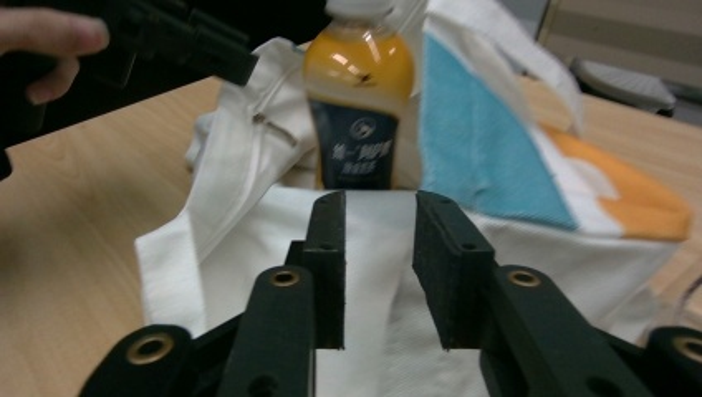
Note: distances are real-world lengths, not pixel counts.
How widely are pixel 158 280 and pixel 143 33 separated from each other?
0.13m

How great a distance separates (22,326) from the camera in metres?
0.22

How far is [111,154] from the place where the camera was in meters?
0.35

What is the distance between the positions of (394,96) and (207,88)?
13.62 inches

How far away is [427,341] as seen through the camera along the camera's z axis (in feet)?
0.58

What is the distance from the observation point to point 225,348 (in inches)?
2.50

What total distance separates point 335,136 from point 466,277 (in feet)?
0.46

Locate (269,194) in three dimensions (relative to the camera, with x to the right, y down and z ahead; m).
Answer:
(-0.051, -0.002, 0.225)

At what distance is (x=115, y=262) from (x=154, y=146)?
5.87 inches

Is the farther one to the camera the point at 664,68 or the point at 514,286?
the point at 664,68

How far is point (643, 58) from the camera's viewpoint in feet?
3.71

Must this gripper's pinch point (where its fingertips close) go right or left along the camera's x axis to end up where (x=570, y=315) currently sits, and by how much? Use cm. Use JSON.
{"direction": "right", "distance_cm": 2.7}

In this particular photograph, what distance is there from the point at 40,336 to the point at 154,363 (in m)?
0.23

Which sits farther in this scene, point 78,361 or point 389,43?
point 78,361

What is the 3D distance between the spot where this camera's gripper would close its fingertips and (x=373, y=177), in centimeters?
10.7

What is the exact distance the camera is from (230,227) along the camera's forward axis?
0.697 ft

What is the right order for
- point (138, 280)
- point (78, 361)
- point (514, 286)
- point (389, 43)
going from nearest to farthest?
point (514, 286)
point (389, 43)
point (78, 361)
point (138, 280)

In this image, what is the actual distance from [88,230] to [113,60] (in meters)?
0.15

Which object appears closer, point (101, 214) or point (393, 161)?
point (393, 161)

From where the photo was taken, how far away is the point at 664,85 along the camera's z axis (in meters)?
1.52

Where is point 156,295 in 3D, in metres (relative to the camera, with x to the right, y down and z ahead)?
(-0.086, 0.043, 0.160)

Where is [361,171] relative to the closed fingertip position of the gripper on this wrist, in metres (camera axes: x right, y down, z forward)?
(-0.002, -0.022, 0.101)

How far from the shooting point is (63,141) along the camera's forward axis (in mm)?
368

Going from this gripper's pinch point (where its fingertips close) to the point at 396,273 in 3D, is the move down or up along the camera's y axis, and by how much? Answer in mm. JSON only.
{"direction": "down", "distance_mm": 32}

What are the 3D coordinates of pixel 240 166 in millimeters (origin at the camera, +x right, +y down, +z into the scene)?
(-69, -20, 228)

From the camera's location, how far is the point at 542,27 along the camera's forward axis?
4.140 ft

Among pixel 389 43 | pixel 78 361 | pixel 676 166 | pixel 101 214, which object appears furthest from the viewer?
pixel 676 166
